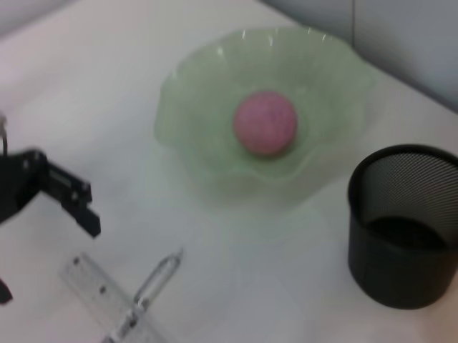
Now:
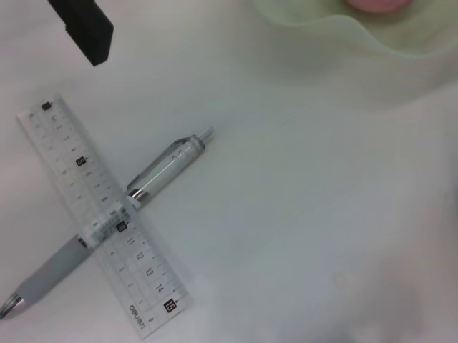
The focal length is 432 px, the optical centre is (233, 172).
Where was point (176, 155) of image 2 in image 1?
[162, 271]
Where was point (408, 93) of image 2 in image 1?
[300, 196]
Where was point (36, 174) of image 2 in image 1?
[75, 306]
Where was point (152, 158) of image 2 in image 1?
[147, 277]
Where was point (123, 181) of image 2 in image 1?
[130, 295]
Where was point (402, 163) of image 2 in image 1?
[304, 241]
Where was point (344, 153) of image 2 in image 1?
[267, 243]
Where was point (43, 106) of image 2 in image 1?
[74, 262]
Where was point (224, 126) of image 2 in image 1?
[190, 245]
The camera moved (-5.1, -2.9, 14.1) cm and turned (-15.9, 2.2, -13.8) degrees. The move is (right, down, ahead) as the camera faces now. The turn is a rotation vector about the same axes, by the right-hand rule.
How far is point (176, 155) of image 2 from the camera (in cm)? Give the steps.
Match in image 1: (162, 271)
Lens distortion: small
Corrected for the turn = (162, 271) rotated by (15.9, -2.2, 13.8) degrees = (139, 129)
Shift in x = 139 − 176 = -37 px
Pixels from centre = 139 − 233 = -94 px
Depth = (focal length × move right − pixels from centre × move ahead) ÷ shift = (432 × (-5.1) − (-94) × 14.1) ÷ (-37) = (-2203.2 − (-1325.4)) ÷ (-37) = -877.8 ÷ (-37) = 23.7 cm
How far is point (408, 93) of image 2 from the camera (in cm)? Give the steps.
Match in image 1: (300, 196)
Lens distortion: small
Corrected for the turn = (300, 196) rotated by (15.9, -2.2, 13.8) degrees = (291, 90)
Shift in x = 291 − 408 = -117 px
Pixels from centre = 291 − 233 = 58 px
Depth = (focal length × move right − pixels from centre × move ahead) ÷ shift = (432 × (-5.1) − 58 × 14.1) ÷ (-117) = (-2203.2 − 817.8) ÷ (-117) = -3021 ÷ (-117) = 25.8 cm
